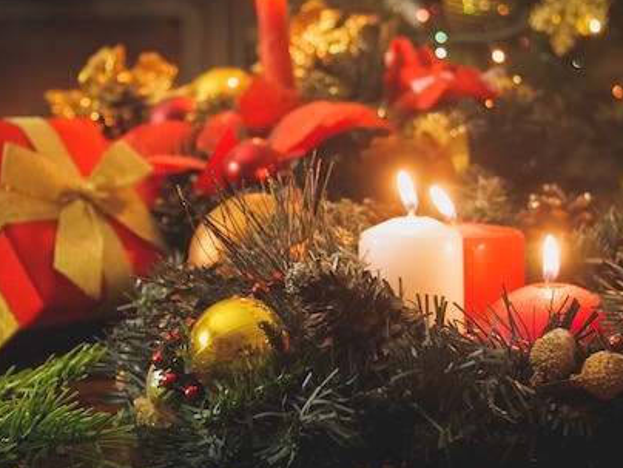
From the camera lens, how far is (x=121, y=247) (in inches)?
45.9

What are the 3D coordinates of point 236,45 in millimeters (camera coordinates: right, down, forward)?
(-159, -401, 2293)

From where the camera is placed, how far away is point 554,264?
2.58ft

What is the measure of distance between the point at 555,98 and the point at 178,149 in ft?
1.63

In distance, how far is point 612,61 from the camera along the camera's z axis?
1520 mm

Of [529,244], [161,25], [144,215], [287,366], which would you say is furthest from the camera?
[161,25]

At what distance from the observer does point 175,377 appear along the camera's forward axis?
71 cm

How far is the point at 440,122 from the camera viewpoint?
1243mm

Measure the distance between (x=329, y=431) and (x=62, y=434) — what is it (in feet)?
0.62

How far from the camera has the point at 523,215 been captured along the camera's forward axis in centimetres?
104

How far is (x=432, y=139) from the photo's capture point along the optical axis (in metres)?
1.16

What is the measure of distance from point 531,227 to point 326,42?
1.83 feet

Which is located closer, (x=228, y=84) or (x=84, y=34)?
(x=228, y=84)

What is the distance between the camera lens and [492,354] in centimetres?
66

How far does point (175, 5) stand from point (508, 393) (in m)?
1.80

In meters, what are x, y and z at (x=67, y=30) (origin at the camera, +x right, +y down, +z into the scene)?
(-0.54, -0.45, 2.37)

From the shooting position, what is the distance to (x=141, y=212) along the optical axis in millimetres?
1206

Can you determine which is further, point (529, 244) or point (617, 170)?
point (617, 170)

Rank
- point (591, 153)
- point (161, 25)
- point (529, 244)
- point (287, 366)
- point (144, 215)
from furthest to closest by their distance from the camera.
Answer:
point (161, 25) → point (591, 153) → point (144, 215) → point (529, 244) → point (287, 366)

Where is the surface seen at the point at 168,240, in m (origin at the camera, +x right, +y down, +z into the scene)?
(-0.16, 0.01, 1.22)

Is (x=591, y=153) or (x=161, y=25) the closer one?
(x=591, y=153)

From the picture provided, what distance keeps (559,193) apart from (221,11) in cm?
135

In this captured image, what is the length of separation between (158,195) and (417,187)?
1.06ft
